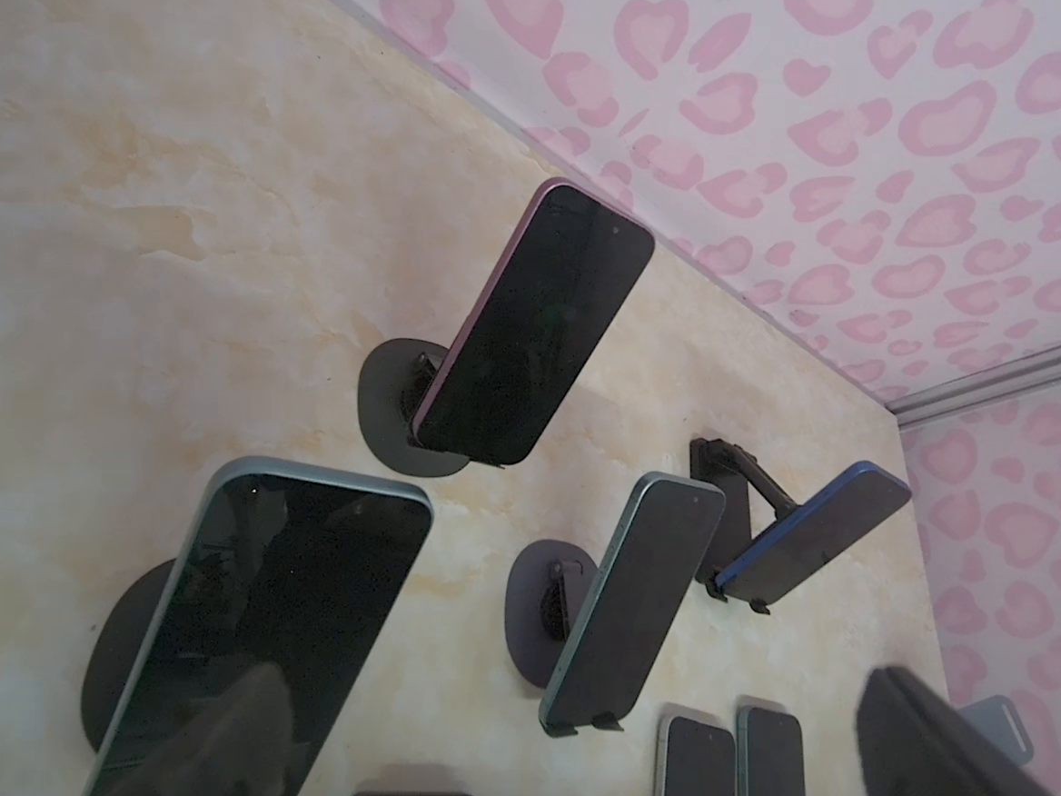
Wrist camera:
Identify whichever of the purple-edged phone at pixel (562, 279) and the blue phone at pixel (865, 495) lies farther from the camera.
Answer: The blue phone
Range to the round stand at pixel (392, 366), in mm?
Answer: Around 372 mm
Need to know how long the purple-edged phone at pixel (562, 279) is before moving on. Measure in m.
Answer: Around 0.143 m
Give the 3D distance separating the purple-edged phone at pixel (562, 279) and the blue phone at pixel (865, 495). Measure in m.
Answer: Around 0.277 m
